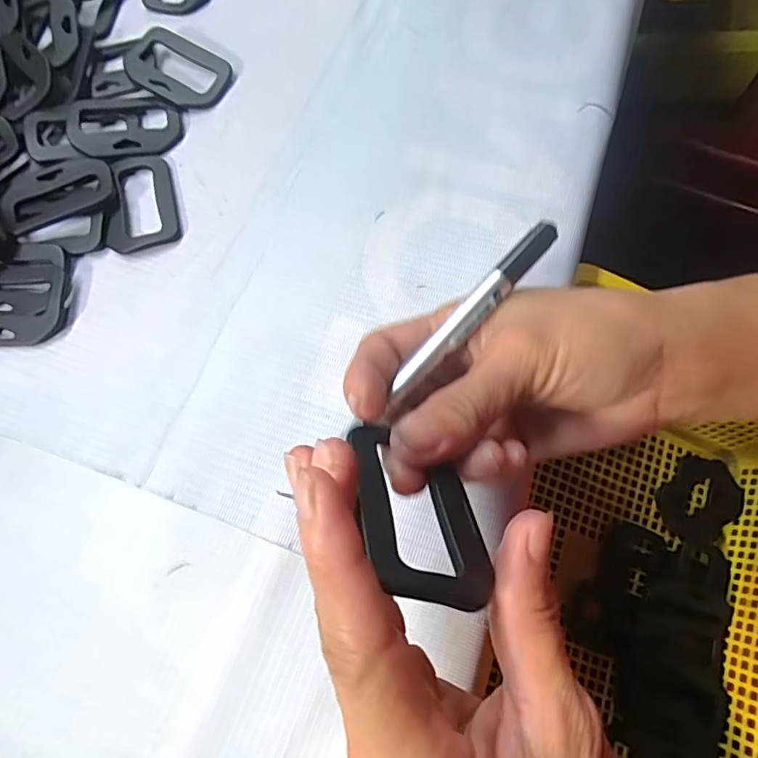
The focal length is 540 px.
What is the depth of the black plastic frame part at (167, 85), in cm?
32.6
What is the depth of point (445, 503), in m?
0.15
